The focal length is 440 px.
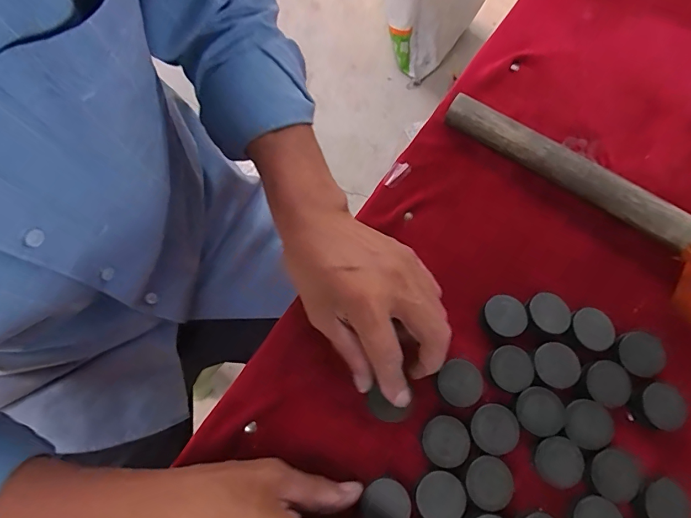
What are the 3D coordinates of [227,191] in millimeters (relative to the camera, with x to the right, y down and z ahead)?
(-130, -74, 478)

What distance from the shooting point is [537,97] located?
0.409 metres

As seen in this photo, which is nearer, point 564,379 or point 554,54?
point 564,379

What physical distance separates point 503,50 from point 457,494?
38.2 centimetres

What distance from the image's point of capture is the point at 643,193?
33.5 centimetres

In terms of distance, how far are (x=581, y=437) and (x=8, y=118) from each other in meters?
0.389

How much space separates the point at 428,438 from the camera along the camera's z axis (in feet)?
0.967

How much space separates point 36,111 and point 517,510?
14.30 inches

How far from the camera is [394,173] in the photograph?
374 millimetres

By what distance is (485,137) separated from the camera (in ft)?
1.201

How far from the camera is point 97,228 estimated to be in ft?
0.980

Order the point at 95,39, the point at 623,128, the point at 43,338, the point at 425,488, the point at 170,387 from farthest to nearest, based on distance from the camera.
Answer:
the point at 170,387 → the point at 623,128 → the point at 43,338 → the point at 425,488 → the point at 95,39

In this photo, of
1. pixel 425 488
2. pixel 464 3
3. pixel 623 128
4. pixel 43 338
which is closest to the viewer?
pixel 425 488

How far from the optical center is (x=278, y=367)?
1.038ft

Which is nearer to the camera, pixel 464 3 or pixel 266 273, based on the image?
pixel 266 273

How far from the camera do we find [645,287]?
34.4 cm

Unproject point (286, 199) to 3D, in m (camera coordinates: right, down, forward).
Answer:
(-0.041, -0.041, 0.303)

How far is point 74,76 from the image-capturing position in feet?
0.705

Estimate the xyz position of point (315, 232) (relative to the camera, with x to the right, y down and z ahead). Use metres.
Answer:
(-0.020, -0.017, 0.288)

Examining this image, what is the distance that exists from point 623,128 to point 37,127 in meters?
0.451

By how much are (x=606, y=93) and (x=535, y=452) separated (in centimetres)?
32.5

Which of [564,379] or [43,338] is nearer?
[564,379]

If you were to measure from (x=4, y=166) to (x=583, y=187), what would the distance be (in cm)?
38.4
